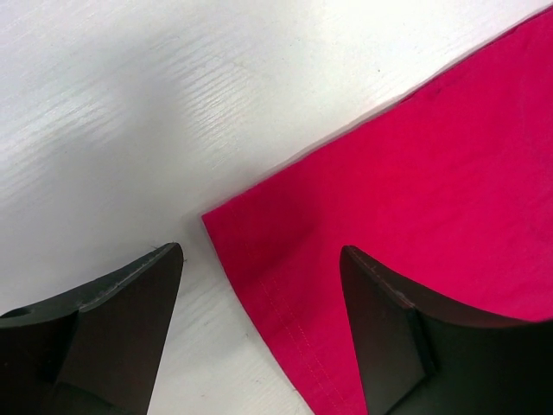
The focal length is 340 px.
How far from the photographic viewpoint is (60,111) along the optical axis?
12.6 cm

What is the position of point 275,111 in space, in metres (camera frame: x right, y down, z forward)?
(0.001, -0.046, 0.152)

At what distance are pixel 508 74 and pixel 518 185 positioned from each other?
70mm

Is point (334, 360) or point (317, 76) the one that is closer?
point (317, 76)

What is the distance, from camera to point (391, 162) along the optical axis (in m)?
0.176

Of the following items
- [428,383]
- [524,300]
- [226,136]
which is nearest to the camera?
[428,383]

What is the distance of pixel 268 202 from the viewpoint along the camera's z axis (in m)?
0.162

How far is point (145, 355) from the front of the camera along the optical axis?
0.352 ft

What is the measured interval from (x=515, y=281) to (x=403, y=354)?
211 millimetres

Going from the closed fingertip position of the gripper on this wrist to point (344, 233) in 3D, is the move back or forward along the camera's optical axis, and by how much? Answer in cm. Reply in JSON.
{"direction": "forward", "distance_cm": 3.1}

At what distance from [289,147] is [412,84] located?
72mm

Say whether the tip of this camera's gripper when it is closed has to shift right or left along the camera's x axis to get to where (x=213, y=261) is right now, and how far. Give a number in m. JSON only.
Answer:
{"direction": "left", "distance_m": 0.023}

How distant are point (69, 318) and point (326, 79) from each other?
137 millimetres

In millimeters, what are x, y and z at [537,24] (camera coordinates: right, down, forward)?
(143, -102, 181)

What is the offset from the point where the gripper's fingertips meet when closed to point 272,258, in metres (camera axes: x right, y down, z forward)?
(0.005, 0.006, 0.022)

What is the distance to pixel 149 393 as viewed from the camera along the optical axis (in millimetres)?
111

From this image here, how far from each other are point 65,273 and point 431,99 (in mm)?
194

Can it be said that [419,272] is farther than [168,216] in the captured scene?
Yes

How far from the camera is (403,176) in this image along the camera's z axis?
18.2cm

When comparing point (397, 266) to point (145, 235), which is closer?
point (145, 235)

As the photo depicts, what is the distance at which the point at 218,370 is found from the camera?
0.591 feet

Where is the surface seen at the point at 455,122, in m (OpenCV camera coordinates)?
(0.100, -0.050, 0.183)

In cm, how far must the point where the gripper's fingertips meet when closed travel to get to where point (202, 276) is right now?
3.4

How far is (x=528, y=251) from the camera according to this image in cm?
23.1

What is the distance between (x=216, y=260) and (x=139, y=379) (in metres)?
0.068

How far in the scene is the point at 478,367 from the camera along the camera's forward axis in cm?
5.5

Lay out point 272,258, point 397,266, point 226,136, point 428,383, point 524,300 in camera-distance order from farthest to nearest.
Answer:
point 524,300
point 397,266
point 272,258
point 226,136
point 428,383
